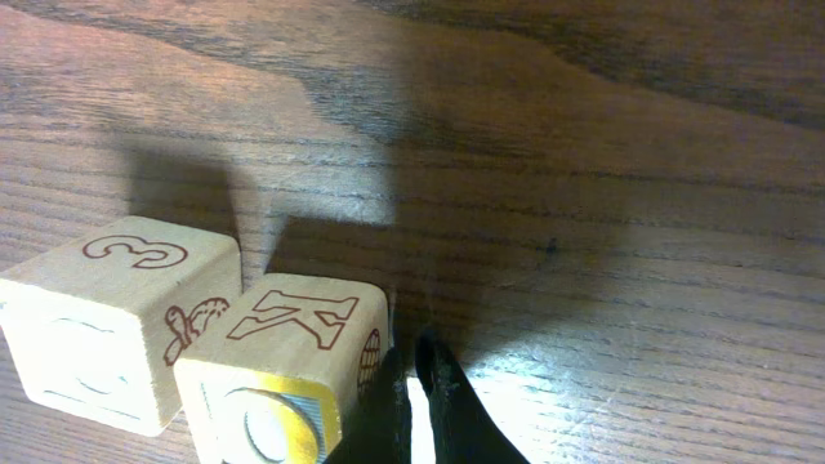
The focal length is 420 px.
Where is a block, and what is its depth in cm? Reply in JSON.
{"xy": [110, 303], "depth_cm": 6.9}
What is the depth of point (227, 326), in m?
0.08
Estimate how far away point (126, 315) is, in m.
0.07
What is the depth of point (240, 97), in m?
0.08
